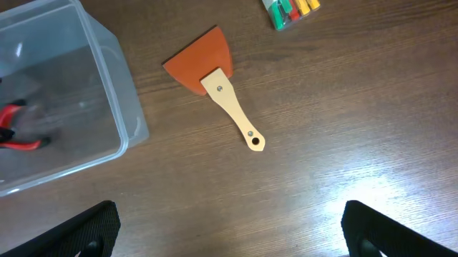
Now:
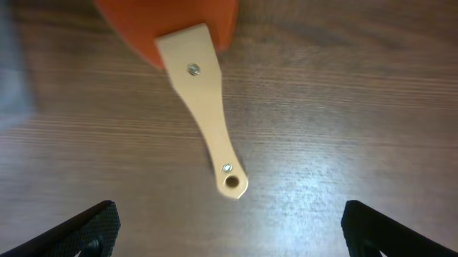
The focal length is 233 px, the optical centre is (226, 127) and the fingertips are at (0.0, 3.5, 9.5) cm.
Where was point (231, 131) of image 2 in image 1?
[248, 116]
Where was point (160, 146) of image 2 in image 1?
[213, 135]
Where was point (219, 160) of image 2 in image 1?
[244, 130]
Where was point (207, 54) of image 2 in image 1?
[223, 80]
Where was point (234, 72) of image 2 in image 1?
[239, 86]
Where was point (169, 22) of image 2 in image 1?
[204, 72]
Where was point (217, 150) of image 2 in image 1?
[242, 125]
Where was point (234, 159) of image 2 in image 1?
[253, 128]
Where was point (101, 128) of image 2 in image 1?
[181, 135]
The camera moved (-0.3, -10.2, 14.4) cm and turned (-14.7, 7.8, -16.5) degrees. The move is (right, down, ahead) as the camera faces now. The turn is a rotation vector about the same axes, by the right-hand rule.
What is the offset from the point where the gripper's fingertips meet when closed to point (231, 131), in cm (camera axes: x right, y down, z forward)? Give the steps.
Same point in image 1: (248, 116)
Lens distortion: small
Corrected for the turn = (248, 116) rotated by (14.7, -7.8, 16.5) degrees = (228, 57)
Parallax in y = 57 − 131 = -74 px
Pixels from centre = 57 − 127 = -70 px
Depth = (focal length × move down − pixels from centre × move ahead) ÷ parallax = (233 × (-10.2) − (-70) × 14.4) ÷ (-74) = (-2376.6 − (-1008)) ÷ (-74) = -1368.6 ÷ (-74) = 18.5 cm
Right of the camera = (x − centre x) × depth ÷ focal length = (231 − 226) × 18.5 ÷ 233 = 0.4 cm
Down from the camera = (y − centre y) × depth ÷ focal length = (131 − 127) × 18.5 ÷ 233 = 0.3 cm
Offset = (right, down, depth) − fingertips = (0.4, 0.3, 18.5) − (0.0, 3.5, 9.5) = (0.4, -3.2, 9.0) cm
Between the fingers? no
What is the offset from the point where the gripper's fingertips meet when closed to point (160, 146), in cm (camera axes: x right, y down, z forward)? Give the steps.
Same point in image 1: (213, 135)
Lens distortion: small
Corrected for the turn = (213, 135) rotated by (14.7, -7.8, 16.5) degrees = (187, 66)
Parallax in y = 66 − 146 = -80 px
Pixels from centre = 66 − 127 = -61 px
Depth = (focal length × move down − pixels from centre × move ahead) ÷ parallax = (233 × (-10.2) − (-61) × 14.4) ÷ (-80) = (-2376.6 − (-878.4)) ÷ (-80) = -1498.2 ÷ (-80) = 18.7 cm
Right of the camera = (x − centre x) × depth ÷ focal length = (160 − 226) × 18.7 ÷ 233 = -5.3 cm
Down from the camera = (y − centre y) × depth ÷ focal length = (146 − 127) × 18.7 ÷ 233 = 1.5 cm
Offset = (right, down, depth) − fingertips = (-5.3, 1.5, 18.7) − (0.0, 3.5, 9.5) = (-5.3, -2.0, 9.2) cm
Between the fingers? no
